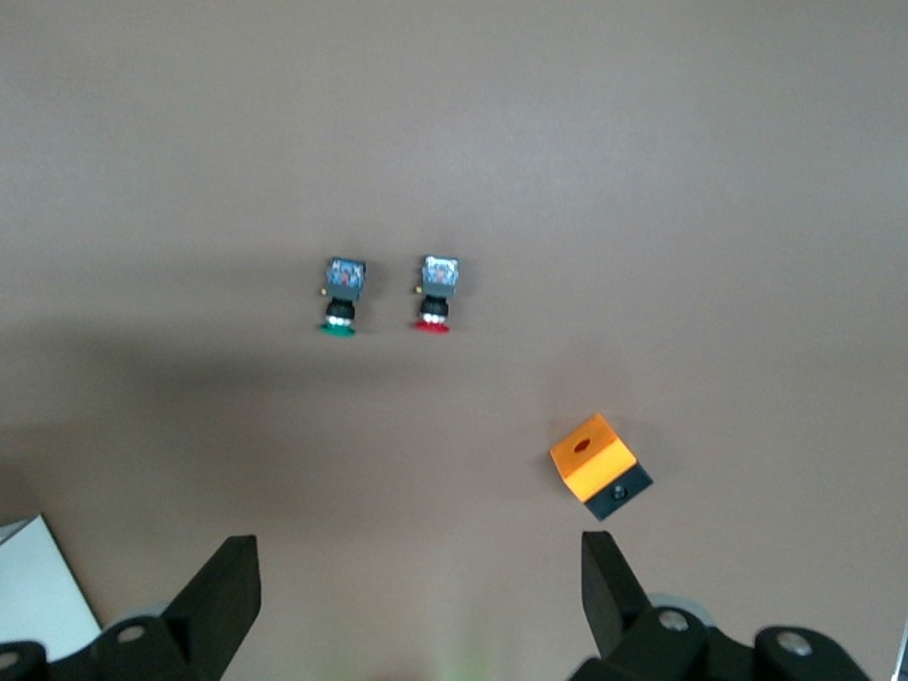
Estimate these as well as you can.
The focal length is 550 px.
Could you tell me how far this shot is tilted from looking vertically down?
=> 14 degrees.
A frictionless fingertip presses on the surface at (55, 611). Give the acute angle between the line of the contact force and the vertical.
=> 88 degrees.
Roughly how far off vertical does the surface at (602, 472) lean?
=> 85 degrees.
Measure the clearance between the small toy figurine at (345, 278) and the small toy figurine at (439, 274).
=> 5.6 centimetres.
